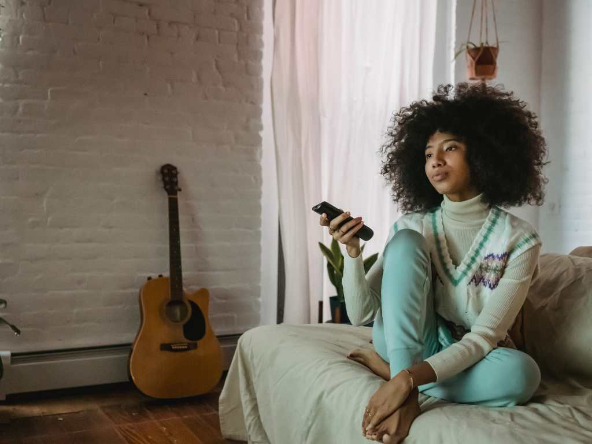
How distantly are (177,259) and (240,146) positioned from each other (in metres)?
0.72

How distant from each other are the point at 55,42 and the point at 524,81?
2.70 meters

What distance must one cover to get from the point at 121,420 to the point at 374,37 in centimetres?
238

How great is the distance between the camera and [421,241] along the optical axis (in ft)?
5.67

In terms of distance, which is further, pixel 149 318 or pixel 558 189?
pixel 558 189

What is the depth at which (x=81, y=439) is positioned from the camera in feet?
8.32

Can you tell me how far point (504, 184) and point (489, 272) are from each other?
0.26 m

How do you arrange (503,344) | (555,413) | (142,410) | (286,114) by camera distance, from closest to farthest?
(555,413)
(503,344)
(142,410)
(286,114)

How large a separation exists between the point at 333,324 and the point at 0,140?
1.74 metres

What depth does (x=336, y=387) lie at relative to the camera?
68.8 inches

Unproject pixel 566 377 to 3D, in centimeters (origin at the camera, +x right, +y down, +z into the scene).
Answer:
(74, 43, 183)

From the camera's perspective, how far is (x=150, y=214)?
3.34 metres

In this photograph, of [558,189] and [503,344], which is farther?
[558,189]

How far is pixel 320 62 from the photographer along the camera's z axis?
361 centimetres

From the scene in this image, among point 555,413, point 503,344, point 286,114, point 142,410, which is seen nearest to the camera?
point 555,413

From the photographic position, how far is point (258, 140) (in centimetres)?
357

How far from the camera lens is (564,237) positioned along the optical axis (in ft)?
12.7

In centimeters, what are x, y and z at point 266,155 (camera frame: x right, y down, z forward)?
(-16, -36, 365)

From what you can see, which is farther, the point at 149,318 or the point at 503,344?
the point at 149,318

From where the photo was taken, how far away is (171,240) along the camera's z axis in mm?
3232

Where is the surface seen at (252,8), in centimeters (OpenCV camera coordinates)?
(-23, -112, 352)

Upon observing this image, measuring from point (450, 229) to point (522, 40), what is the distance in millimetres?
2695

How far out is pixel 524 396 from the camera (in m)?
1.56
